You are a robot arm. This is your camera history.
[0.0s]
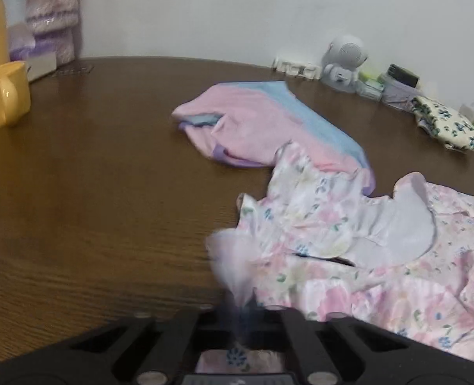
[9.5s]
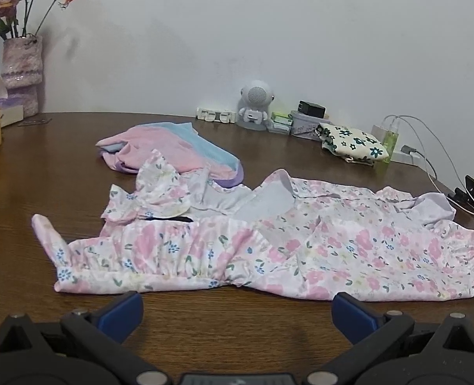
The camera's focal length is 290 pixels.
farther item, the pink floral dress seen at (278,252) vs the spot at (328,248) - The spot at (328,248)
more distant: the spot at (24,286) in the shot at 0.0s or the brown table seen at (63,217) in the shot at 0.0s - The brown table seen at (63,217) in the shot at 0.0s
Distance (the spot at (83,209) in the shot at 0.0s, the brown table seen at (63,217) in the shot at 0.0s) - 0.019 metres
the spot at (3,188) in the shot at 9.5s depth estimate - 0.301 metres
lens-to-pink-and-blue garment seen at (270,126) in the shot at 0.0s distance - 0.322 metres
